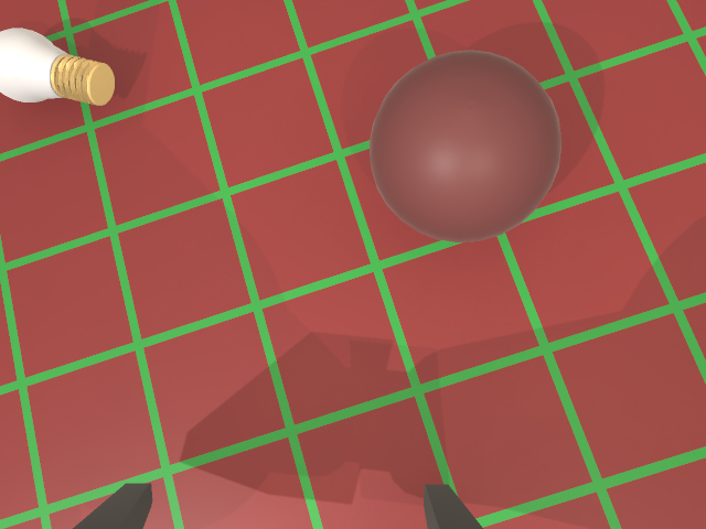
Q: Which of the two, the ball at (464, 146) or the spot at pixel (231, 413), is further from the camera?
A: spot at pixel (231, 413)
Q: How far from the camera would you say the bulb at (50, 71) is, in millimetres?
A: 156
Q: Q: distance between the ball at (464, 146) and the bulb at (50, 71), in millimetres?
A: 116
Q: Estimate how far from the lens the spot at pixel (164, 291) is. Use millimetres.
A: 156
Q: Quick one: depth of the spot at pixel (13, 184), in millimetres?
A: 167
